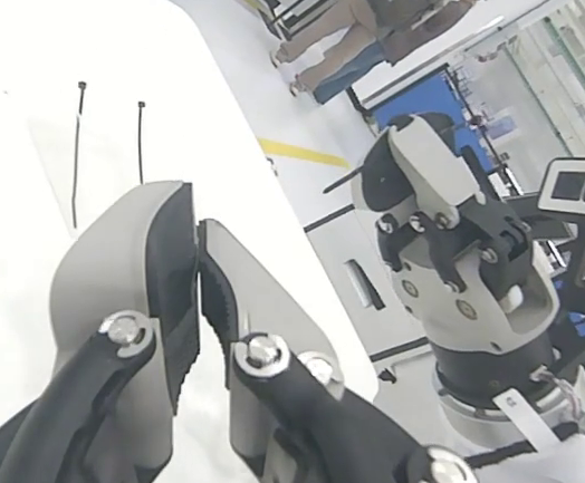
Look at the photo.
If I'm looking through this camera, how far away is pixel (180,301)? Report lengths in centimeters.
11.3 cm
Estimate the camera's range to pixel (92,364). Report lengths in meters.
0.081 m
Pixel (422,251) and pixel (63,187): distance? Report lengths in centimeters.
22.3 cm
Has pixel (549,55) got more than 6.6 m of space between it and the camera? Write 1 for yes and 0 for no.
0
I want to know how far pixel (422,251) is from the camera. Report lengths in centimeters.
27.8 cm
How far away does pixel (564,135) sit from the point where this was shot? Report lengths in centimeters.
422.4 cm
